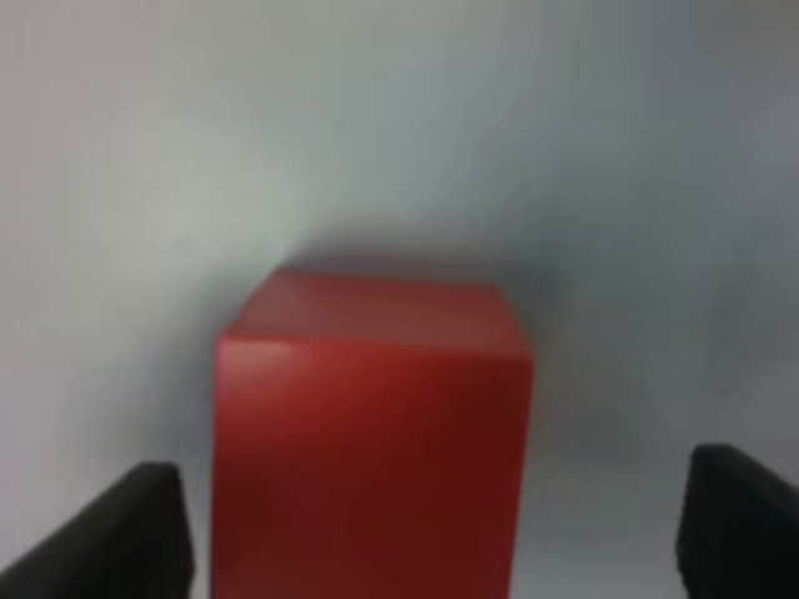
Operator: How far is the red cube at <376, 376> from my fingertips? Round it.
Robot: 3 centimetres, roughly.
